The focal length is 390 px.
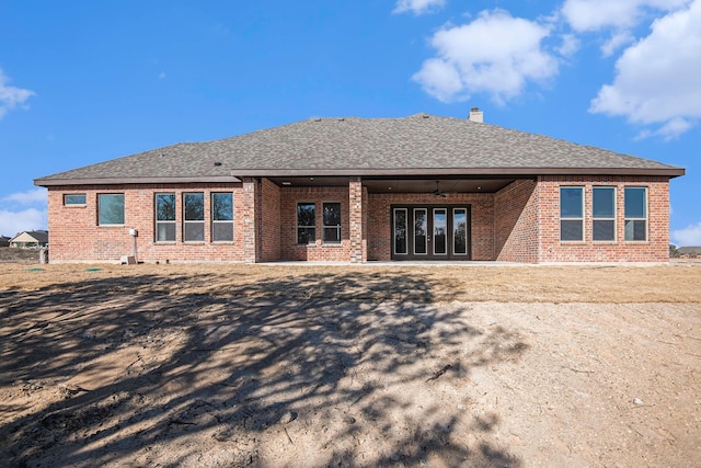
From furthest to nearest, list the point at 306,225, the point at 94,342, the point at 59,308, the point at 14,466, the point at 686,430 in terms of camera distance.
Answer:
the point at 306,225
the point at 59,308
the point at 94,342
the point at 686,430
the point at 14,466

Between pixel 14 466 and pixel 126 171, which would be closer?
pixel 14 466

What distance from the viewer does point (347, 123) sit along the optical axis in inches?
707

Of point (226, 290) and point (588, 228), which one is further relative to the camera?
point (588, 228)

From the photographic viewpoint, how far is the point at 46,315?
525 centimetres

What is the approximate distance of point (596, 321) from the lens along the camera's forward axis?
521 cm

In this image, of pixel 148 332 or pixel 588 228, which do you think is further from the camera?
pixel 588 228

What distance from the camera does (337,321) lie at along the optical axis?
5.07 meters

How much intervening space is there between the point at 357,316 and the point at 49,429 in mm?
3348

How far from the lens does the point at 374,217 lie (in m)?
16.2

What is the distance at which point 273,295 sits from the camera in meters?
6.27

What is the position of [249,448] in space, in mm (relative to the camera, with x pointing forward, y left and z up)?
(3029, 795, -1684)

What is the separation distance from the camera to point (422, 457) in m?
3.03

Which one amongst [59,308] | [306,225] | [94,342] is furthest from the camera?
[306,225]

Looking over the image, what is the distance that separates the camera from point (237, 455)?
117 inches

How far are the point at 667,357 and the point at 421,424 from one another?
10.5 feet

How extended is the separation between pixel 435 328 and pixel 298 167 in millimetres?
8845

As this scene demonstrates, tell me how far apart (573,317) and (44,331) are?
6.88m

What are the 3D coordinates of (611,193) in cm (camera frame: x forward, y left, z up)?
(1260, -852, 132)

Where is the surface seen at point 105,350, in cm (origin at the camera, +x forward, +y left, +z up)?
(436, 277, -131)

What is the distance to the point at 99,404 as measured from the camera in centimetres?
352

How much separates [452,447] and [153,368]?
3043 millimetres

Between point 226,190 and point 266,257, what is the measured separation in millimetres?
2793
